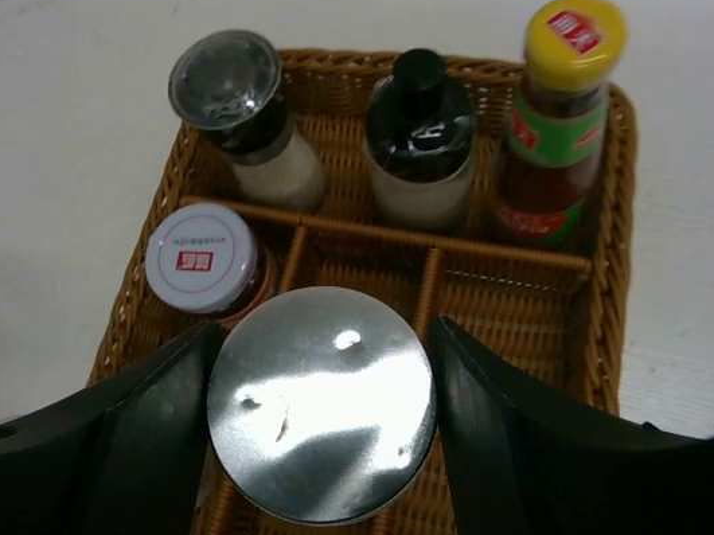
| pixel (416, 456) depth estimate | 12 centimetres |
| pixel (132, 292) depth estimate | 33 centimetres |
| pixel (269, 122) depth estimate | 28 centimetres |
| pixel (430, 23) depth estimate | 44 centimetres |
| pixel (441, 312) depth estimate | 35 centimetres |
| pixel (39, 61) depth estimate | 50 centimetres |
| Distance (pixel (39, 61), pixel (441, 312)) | 45 centimetres |
